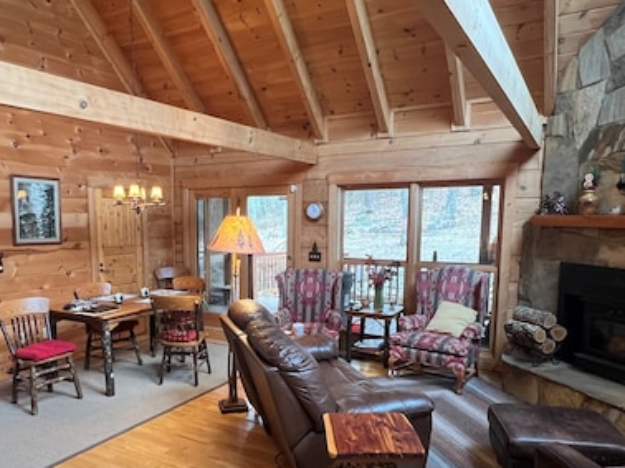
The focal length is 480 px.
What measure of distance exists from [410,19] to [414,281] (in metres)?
2.70

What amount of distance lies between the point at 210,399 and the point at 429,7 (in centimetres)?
352

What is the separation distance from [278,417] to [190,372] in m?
2.57

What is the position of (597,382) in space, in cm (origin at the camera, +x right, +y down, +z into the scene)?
(229, 122, 399)

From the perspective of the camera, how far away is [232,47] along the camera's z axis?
552 centimetres

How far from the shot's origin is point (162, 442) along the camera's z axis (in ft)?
10.9

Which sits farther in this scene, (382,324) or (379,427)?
(382,324)

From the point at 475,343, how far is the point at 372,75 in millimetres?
2836

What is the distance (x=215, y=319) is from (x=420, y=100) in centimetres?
387

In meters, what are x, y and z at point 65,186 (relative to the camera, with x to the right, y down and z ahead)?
(-2.86, -0.54, 5.38)

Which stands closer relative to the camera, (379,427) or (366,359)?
(379,427)

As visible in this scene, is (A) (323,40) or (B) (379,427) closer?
(B) (379,427)

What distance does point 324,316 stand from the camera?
536cm

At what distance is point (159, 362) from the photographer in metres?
5.22

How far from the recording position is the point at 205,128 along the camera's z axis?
4.06m

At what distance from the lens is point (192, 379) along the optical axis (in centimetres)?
468

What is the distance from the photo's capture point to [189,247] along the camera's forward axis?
22.6 ft

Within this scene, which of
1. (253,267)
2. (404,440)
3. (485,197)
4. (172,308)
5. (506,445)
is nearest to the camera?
(404,440)

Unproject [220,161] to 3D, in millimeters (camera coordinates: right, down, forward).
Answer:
(-1292, -984, 6691)

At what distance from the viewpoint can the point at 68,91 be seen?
288 cm

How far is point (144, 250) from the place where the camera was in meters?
6.43

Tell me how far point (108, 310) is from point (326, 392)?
289 cm

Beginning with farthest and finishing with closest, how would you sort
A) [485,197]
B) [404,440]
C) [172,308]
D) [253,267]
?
[253,267] > [485,197] > [172,308] > [404,440]
